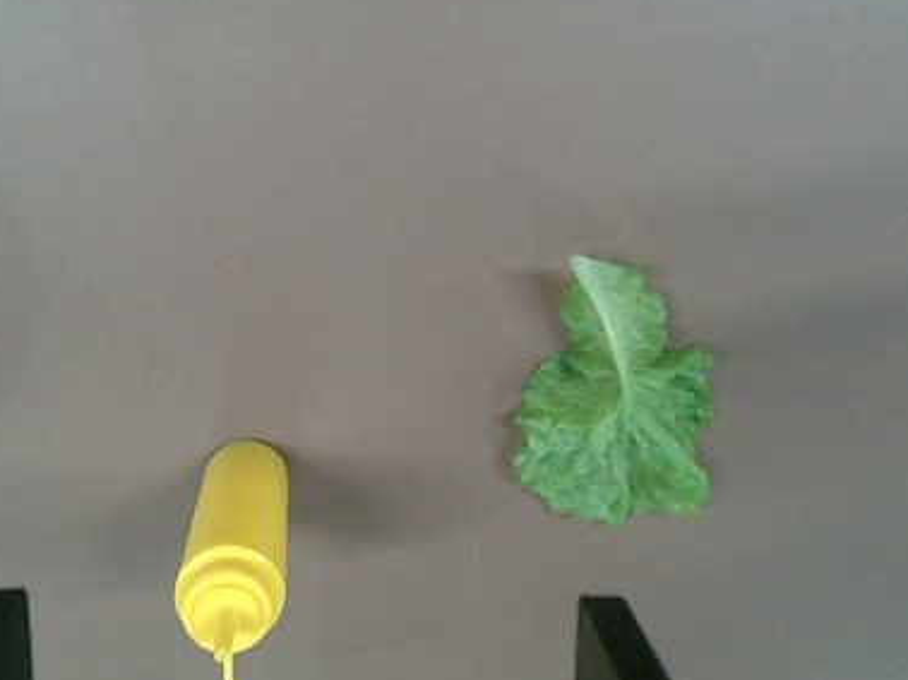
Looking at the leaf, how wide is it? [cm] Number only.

10.5

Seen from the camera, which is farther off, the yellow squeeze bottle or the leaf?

leaf

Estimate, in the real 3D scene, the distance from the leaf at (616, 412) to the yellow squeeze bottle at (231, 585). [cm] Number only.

23.2

